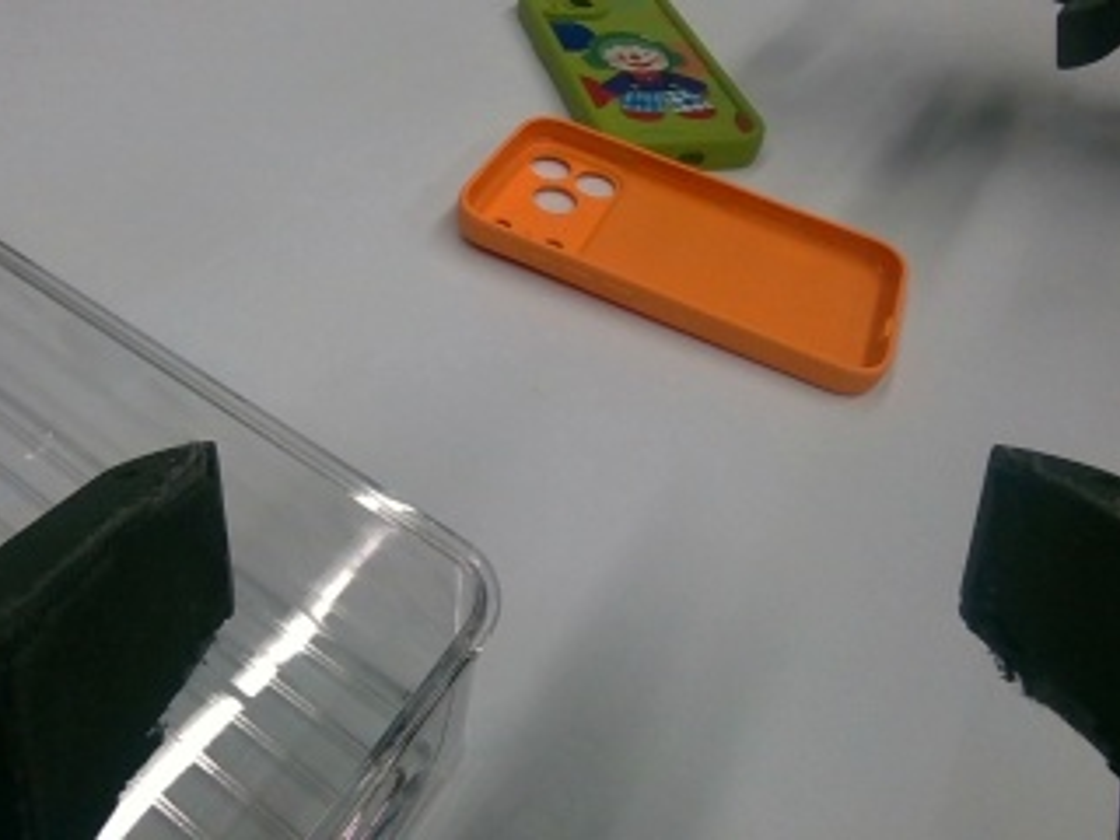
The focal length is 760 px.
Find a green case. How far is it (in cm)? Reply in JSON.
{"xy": [645, 82], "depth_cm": 32.6}
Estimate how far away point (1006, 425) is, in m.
0.237
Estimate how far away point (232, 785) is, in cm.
15.0
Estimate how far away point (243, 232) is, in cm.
25.4
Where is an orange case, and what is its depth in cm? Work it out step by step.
Pixel: (698, 264)
Edge pixels: (478, 169), (899, 333)
Apparent span = √((899 - 478)² + (333 - 169)²) = 452 px
Actual span ≈ 15.5 cm
Depth = focal length × actual span / apparent span = 760 × 15.5 / 452 = 26.1 cm
